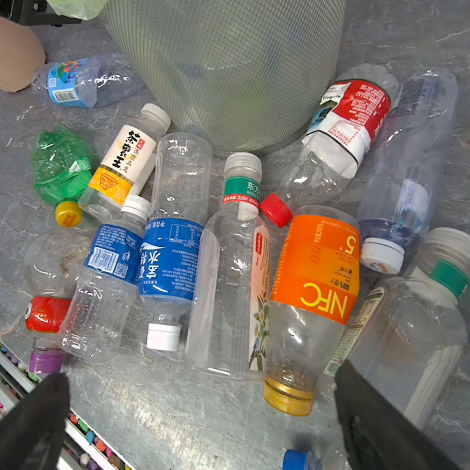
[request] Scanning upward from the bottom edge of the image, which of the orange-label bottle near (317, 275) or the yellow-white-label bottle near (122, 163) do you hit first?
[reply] the orange-label bottle
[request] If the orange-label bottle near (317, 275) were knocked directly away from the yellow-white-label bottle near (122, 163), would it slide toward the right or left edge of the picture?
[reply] right
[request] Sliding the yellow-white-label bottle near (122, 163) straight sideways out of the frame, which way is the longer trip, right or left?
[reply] right
